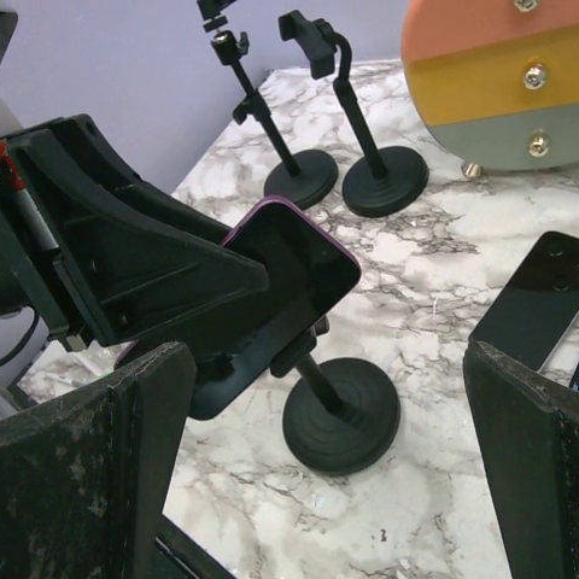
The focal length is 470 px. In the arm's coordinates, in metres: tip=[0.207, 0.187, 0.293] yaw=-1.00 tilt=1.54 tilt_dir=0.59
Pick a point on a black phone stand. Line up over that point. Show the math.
Black phone stand: at (341, 410)
Spot straight below the gripper: (477, 531)
Error right in the picture ≈ -0.101 m
Error up in the picture ≈ 0.107 m
Picture right, in the arm's axes = (cos(yaw), sin(yaw)) = (cos(-1.00), sin(-1.00)) = (0.540, -0.841)
Picture up, in the arm's axes = (-sin(yaw), cos(yaw)) = (0.841, 0.540)
Move = error right × picture right + error up × picture up = -0.101 × (0.540, -0.841) + 0.107 × (0.841, 0.540) = (0.035, 0.143) m
Goal = tip + move = (0.207, 0.187) + (0.035, 0.143) = (0.242, 0.330) m
Length of the move = √(0.035² + 0.143²) = 0.147 m
Lined up before the move (within 0.02 m)? 0.147 ≥ 0.02, so no
